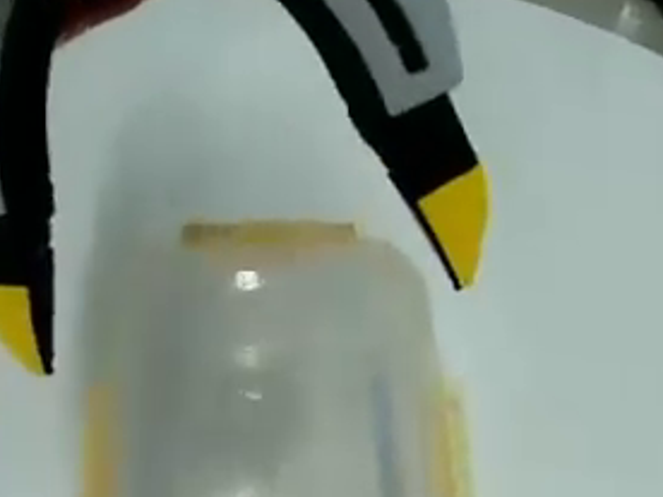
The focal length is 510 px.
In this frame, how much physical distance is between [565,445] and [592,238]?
5.89 inches

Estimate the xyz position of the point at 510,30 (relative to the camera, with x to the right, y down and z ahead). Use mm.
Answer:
(196, -246, 489)

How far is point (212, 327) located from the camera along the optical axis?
0.232 meters

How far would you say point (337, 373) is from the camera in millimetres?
227

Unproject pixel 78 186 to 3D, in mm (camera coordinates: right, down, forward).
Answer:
(-148, -45, 277)

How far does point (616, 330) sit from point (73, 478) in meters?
0.306

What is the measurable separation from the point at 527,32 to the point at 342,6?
494 mm

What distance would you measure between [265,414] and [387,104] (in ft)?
0.492

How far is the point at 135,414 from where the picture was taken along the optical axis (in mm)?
201

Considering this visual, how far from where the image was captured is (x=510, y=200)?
1.036ft

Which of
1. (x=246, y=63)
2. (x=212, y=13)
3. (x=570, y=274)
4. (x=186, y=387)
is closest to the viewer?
(x=186, y=387)

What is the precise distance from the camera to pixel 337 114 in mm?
340

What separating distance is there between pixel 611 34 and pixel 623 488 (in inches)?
24.10

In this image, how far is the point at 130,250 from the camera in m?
0.252

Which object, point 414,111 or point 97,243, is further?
point 97,243

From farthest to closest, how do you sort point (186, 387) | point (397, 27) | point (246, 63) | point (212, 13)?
point (212, 13)
point (246, 63)
point (186, 387)
point (397, 27)

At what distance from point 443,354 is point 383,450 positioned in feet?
0.193

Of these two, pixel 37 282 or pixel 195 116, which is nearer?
pixel 37 282

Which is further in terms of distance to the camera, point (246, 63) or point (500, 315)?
point (246, 63)

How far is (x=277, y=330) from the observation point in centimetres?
23.6

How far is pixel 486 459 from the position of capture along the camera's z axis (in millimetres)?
212

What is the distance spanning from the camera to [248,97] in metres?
0.340

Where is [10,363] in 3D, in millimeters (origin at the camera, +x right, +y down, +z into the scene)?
(-156, 49, 205)
